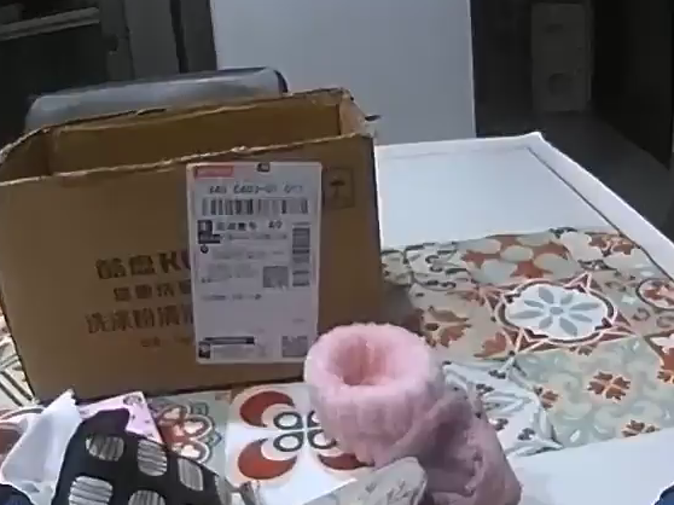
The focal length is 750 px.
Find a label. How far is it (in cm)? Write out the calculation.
Location: (254, 214)
Opposite edges: (190, 262), (318, 262)
Size in pixels = 318 − 190 = 128 px
True size ≈ 7.2 cm
Depth = focal length × true size ÷ size in pixels = 750 × 7.2 ÷ 128 = 42.2 cm
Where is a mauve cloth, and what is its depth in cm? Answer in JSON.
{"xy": [468, 503], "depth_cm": 27.6}
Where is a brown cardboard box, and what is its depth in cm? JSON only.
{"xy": [86, 208], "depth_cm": 39.2}
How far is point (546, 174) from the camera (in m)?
0.759
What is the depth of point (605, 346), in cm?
45.9
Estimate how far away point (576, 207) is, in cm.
67.6
